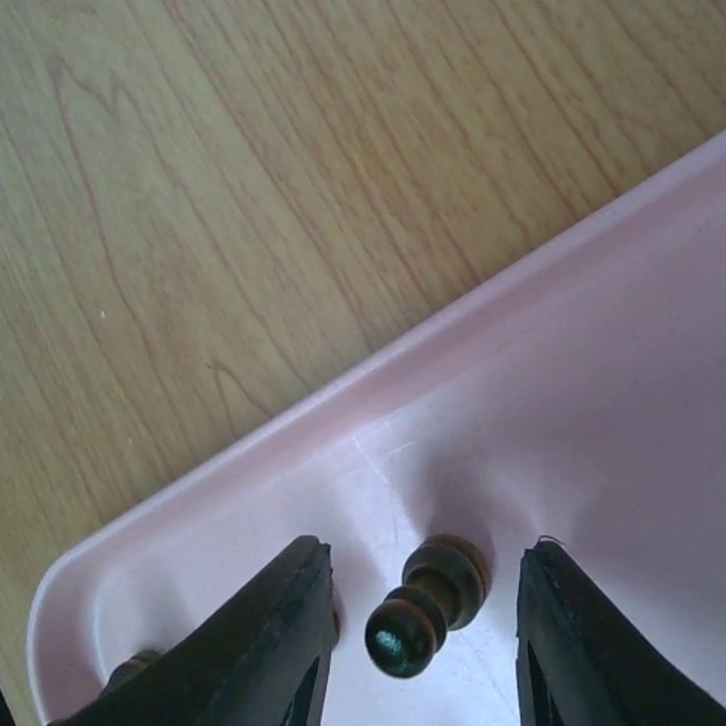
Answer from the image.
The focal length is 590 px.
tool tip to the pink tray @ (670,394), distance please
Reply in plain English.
The pink tray @ (670,394) is 5 cm away.
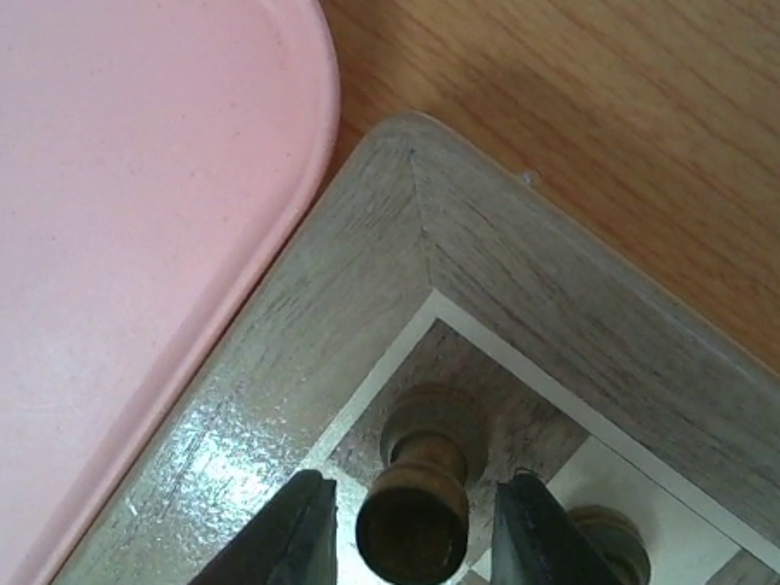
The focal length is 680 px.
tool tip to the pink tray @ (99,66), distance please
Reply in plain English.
The pink tray @ (99,66) is 10 cm away.
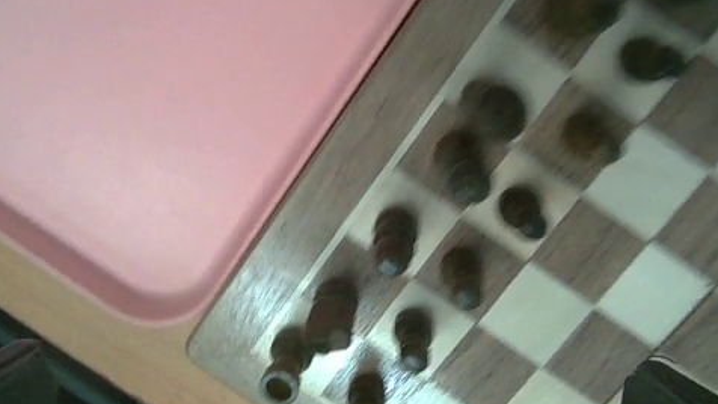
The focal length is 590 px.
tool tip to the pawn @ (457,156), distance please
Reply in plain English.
The pawn @ (457,156) is 11 cm away.
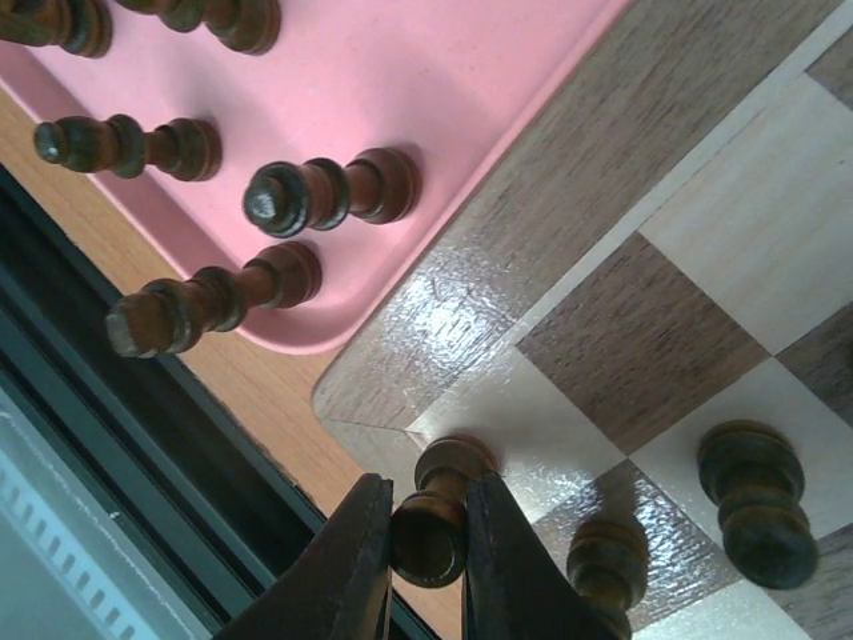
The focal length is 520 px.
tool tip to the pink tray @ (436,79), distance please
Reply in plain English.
The pink tray @ (436,79) is 9 cm away.
